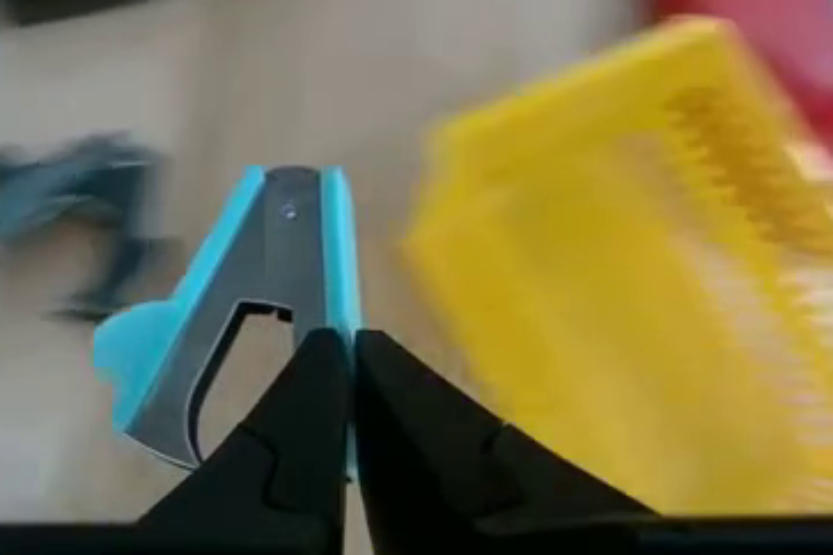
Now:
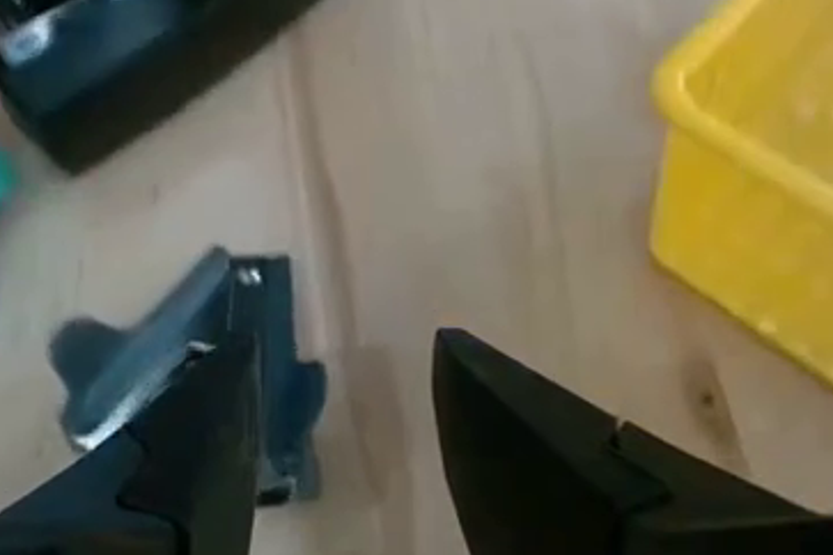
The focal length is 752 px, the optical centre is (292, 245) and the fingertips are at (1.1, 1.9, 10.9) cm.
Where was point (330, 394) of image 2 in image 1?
[160, 267]
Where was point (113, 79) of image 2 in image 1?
out of view
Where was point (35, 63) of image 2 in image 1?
out of view
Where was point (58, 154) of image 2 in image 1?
[17, 6]
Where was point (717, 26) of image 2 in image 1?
[493, 113]
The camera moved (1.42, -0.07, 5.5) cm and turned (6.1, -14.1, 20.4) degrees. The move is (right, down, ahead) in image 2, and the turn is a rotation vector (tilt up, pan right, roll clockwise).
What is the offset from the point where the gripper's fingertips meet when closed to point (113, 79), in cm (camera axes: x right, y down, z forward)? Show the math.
Match in image 1: out of view, so can't triangulate
Depth: about 17.0 cm
Right of the camera = (x - centre x) * depth / focal length = (113 - 292) * 17.0 / 752 = -4.0 cm
Down from the camera = (y - centre y) * depth / focal length = (79 - 245) * 17.0 / 752 = -3.8 cm
Offset = (right, down, depth) - fingertips = (-4.0, -3.8, 17.0) - (1.1, 1.9, 10.9) = (-5.1, -5.7, 6.1) cm
Between the fingers? no
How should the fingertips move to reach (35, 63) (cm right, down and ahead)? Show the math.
Match in image 1: out of view, so can't triangulate
Depth: about 17.0 cm
Right of the camera = (x - centre x) * depth / focal length = (35 - 292) * 17.0 / 752 = -5.8 cm
Down from the camera = (y - centre y) * depth / focal length = (63 - 245) * 17.0 / 752 = -4.1 cm
Offset = (right, down, depth) - fingertips = (-5.8, -4.1, 17.0) - (1.1, 1.9, 10.9) = (-6.9, -6.0, 6.1) cm
Between the fingers? no
